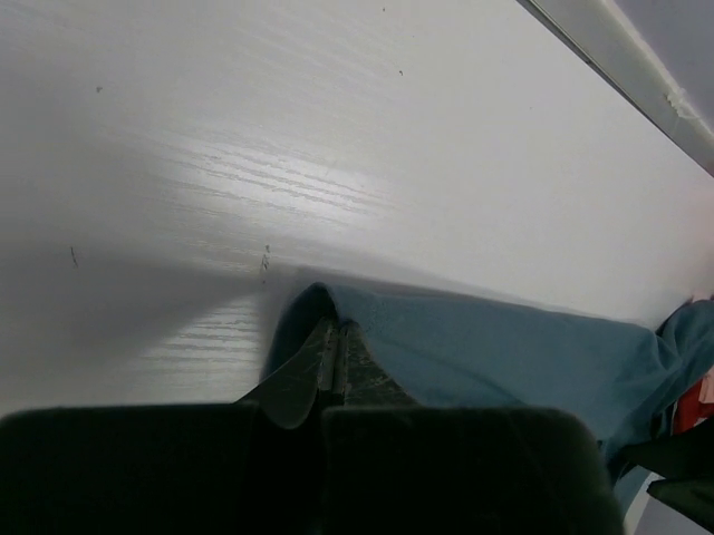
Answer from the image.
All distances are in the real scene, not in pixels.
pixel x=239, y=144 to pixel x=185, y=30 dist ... 3.4 cm
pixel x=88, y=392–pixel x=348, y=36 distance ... 14.3 cm
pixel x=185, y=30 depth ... 11.9 cm
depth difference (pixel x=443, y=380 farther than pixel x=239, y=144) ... 9.7 cm
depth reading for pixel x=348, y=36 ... 14.9 cm
